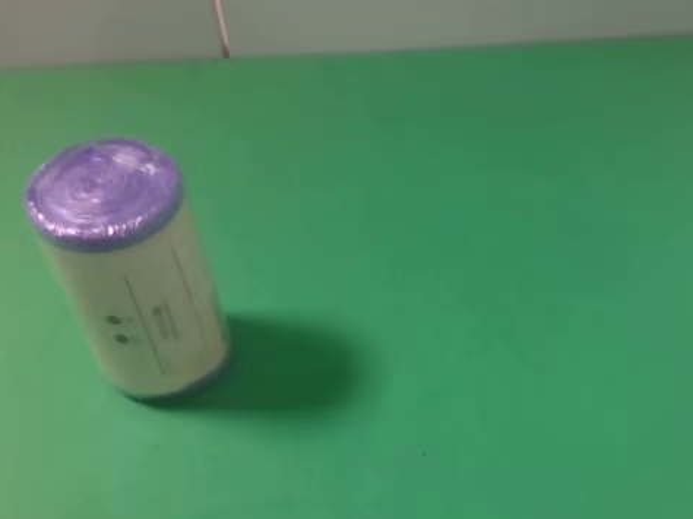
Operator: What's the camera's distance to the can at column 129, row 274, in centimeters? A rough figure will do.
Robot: Roughly 37 centimeters.
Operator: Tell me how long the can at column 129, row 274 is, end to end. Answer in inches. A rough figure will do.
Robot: Somewhere around 5 inches.
